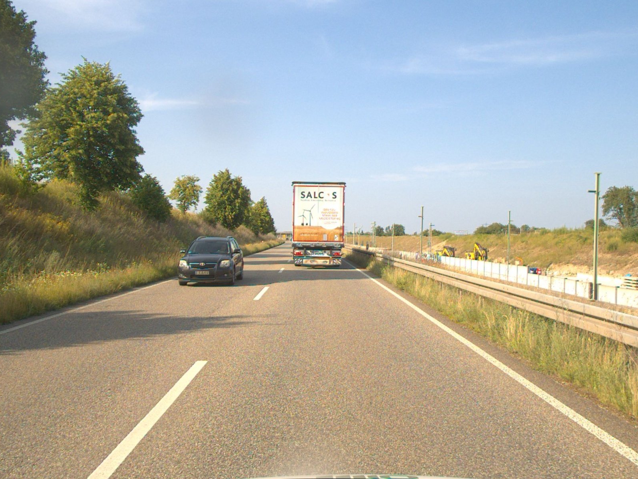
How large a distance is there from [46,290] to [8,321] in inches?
109

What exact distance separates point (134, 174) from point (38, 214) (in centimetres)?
788

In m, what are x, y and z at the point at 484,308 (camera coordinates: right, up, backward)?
(2.94, -1.16, -11.35)

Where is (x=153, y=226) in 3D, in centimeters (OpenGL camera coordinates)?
(-1125, 82, -4406)

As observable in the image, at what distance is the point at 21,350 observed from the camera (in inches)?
356

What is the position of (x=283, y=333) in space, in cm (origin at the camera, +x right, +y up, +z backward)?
(-58, -145, -1054)

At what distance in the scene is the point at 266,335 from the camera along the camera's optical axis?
10246 millimetres

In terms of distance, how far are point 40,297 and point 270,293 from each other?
6.09 m

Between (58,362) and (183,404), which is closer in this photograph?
(183,404)

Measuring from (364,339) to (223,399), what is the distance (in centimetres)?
390

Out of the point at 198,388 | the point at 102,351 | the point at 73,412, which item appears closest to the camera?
the point at 73,412

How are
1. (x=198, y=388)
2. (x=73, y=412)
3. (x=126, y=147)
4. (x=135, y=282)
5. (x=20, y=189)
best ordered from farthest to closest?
(x=126, y=147)
(x=20, y=189)
(x=135, y=282)
(x=198, y=388)
(x=73, y=412)

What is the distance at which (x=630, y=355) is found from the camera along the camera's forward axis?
6.86 meters

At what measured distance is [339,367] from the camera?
778 centimetres

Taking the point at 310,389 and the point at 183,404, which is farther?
the point at 310,389

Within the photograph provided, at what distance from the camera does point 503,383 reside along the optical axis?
6.90 metres

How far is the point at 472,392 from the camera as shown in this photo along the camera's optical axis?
6432 millimetres

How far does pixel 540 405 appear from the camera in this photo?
6.01 m

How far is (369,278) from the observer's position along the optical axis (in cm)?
2460

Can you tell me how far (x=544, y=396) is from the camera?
627 cm

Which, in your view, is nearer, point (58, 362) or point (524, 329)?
point (58, 362)

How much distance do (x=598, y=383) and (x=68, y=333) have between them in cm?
802

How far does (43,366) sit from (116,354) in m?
0.98
